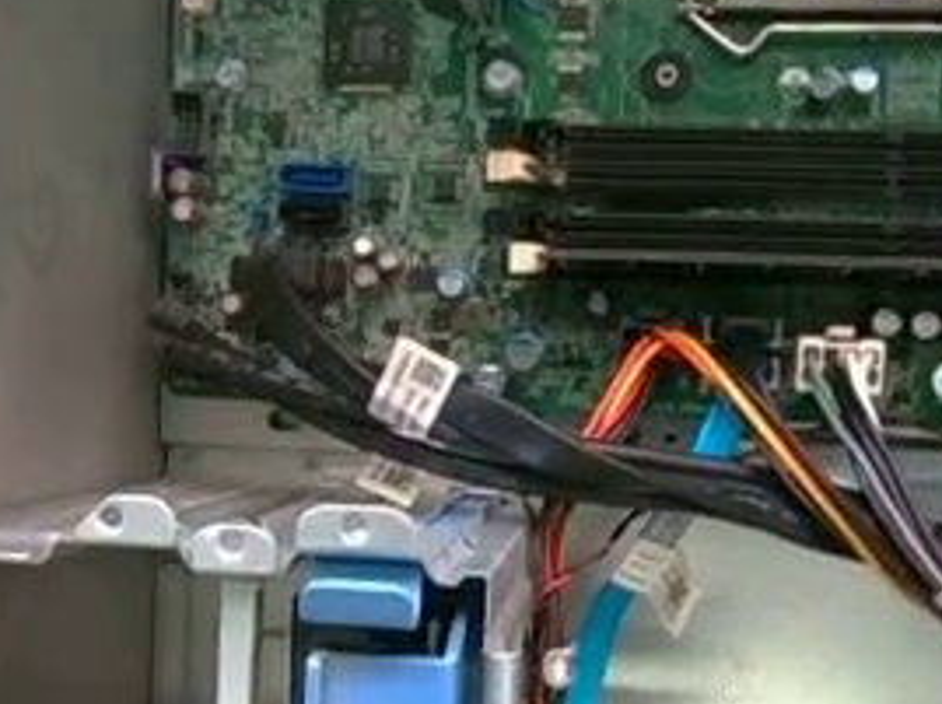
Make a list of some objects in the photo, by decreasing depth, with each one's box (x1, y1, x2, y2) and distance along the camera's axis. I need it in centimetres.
bright blue plastic part: [277, 161, 354, 203], 33.0 cm
bright blue plastic part: [298, 560, 424, 634], 19.3 cm

